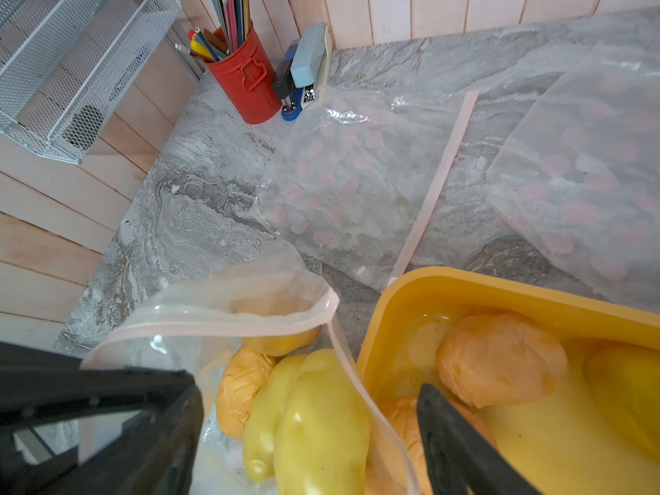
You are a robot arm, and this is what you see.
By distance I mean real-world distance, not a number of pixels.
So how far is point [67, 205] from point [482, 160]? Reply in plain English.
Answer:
The vector from point [67, 205] to point [482, 160] has a length of 0.686 m.
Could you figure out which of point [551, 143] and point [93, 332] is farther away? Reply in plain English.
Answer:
Between point [551, 143] and point [93, 332], the more distant from the lens is point [93, 332].
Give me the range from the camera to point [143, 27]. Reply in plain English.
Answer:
The estimated depth of point [143, 27] from the camera is 0.454 m.
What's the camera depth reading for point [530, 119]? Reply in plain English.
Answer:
Point [530, 119] lies at roughly 0.341 m from the camera.
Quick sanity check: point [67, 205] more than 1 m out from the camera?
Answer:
no
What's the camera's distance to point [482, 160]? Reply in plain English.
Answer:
The camera is separated from point [482, 160] by 0.342 m.
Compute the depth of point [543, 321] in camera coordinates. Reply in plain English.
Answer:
Looking through the camera, point [543, 321] is about 0.234 m away.
